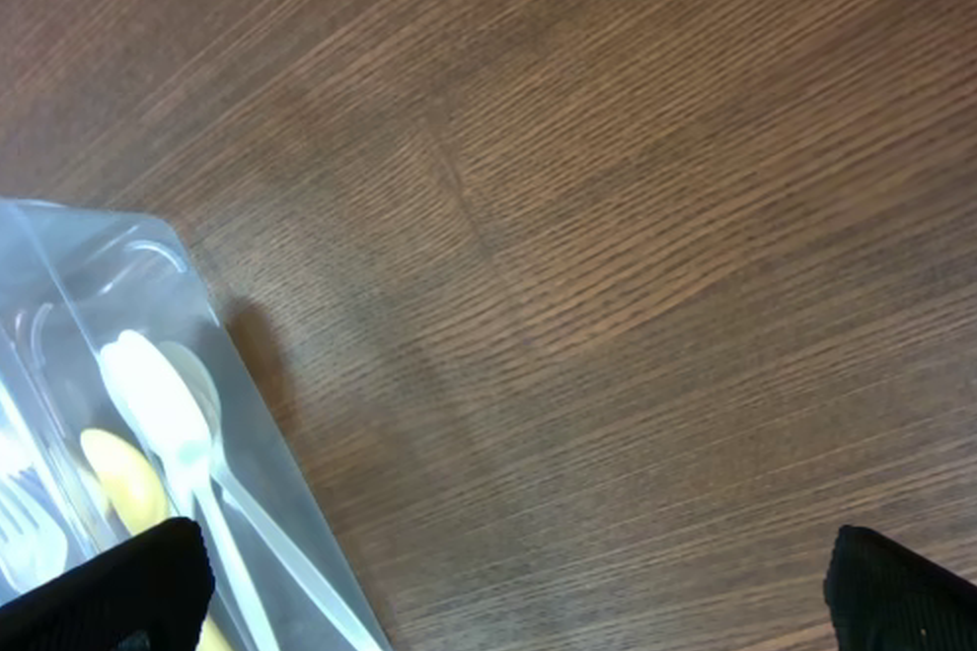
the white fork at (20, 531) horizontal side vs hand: left
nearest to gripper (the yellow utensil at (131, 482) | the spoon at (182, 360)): spoon
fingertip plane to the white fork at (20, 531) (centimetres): 16.9
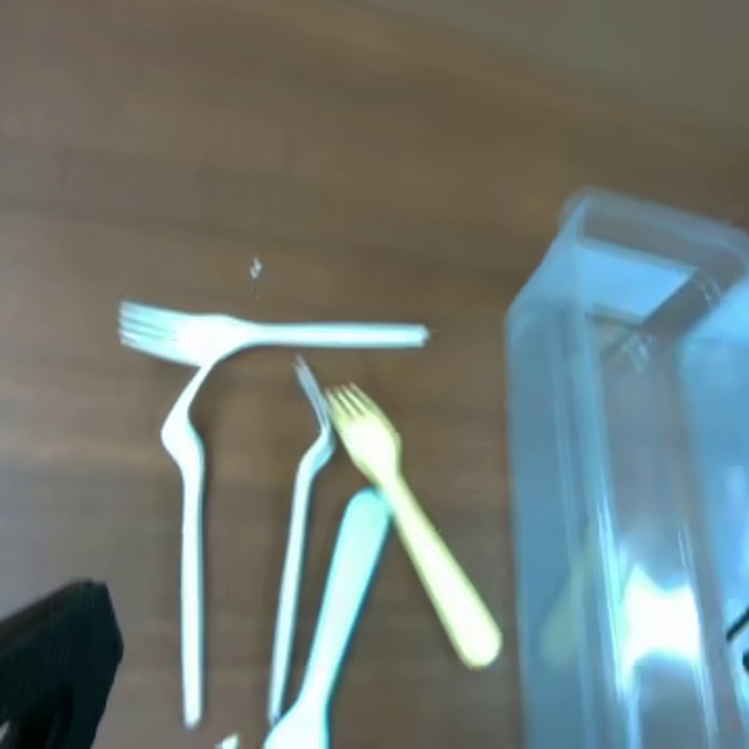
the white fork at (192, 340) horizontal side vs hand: left
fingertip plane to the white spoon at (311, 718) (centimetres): 12.6
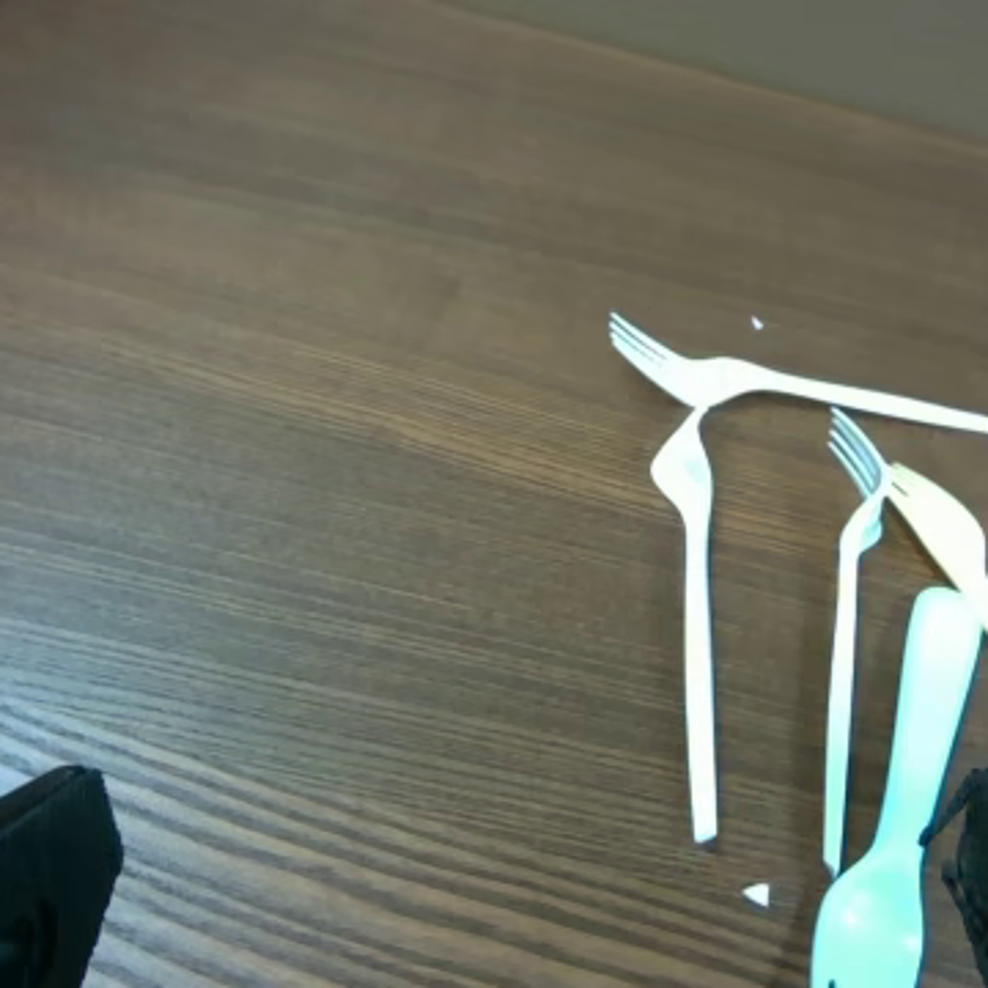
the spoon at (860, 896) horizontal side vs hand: right
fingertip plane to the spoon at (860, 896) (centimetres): 8.4
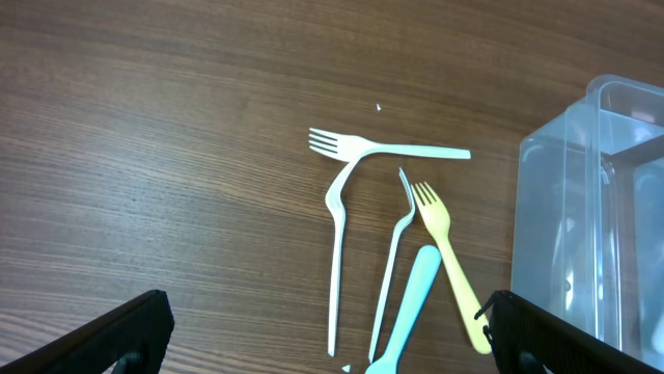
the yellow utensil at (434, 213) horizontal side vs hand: right
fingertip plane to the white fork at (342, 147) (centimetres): 23.8
